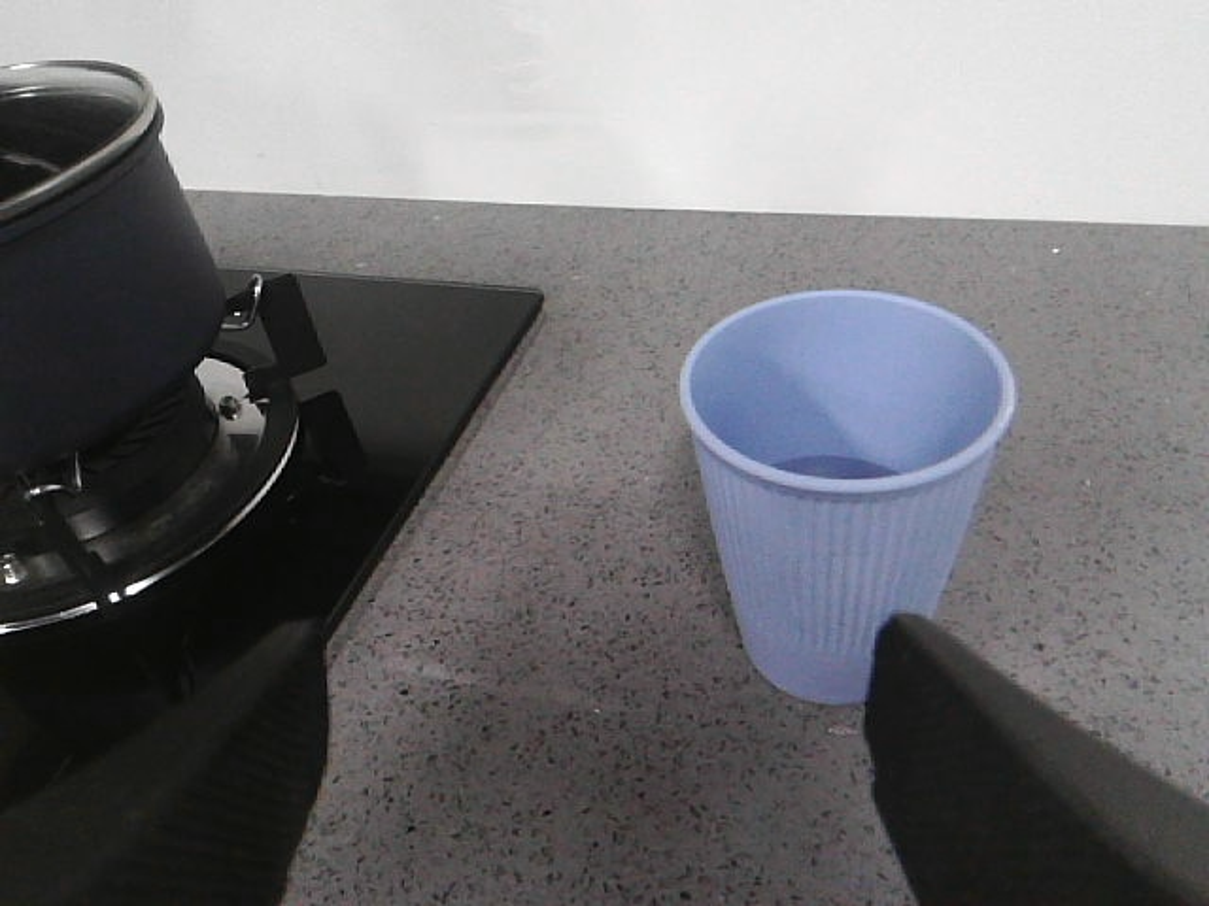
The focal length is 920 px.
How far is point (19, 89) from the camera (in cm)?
36.8
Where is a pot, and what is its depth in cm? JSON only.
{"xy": [110, 291], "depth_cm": 31.4}
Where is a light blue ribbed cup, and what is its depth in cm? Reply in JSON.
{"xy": [851, 410], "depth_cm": 27.1}
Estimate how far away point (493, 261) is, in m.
0.528
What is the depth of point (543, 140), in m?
0.545
